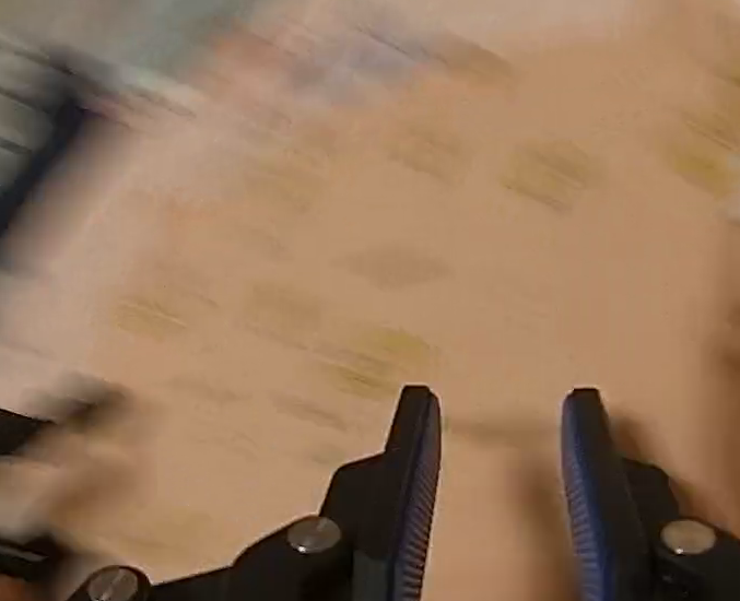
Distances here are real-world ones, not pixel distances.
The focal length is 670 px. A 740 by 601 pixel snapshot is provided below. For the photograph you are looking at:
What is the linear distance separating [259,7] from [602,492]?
69.9cm

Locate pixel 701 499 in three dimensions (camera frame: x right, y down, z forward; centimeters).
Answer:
(6.8, 4.4, 12.5)

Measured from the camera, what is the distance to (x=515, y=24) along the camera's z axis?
298 millimetres

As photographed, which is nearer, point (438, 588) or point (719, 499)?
point (719, 499)

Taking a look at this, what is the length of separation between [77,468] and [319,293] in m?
0.176

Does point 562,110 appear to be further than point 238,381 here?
No

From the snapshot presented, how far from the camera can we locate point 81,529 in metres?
0.297

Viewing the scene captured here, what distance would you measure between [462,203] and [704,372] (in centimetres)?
11.0

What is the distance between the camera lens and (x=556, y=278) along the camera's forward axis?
181 millimetres

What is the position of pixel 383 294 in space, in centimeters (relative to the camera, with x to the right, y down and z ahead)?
(0.4, -0.2, 23.0)

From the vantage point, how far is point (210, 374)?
0.283 meters

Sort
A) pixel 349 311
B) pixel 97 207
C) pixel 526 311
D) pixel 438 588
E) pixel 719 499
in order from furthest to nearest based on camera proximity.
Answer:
pixel 97 207 → pixel 349 311 → pixel 526 311 → pixel 438 588 → pixel 719 499

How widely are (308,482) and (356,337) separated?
0.052 meters

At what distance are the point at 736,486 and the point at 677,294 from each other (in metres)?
0.051

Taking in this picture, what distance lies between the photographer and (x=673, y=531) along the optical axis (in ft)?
0.249

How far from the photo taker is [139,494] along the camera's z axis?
27.7cm

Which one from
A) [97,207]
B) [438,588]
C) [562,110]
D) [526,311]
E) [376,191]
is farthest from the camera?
[97,207]

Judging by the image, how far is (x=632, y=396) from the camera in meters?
0.147

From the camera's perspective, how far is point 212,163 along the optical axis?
0.466 m

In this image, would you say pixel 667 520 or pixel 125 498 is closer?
pixel 667 520

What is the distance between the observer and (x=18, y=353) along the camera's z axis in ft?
1.841

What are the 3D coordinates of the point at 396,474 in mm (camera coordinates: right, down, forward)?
(3, 26, 98)

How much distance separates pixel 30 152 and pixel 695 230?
0.824 m
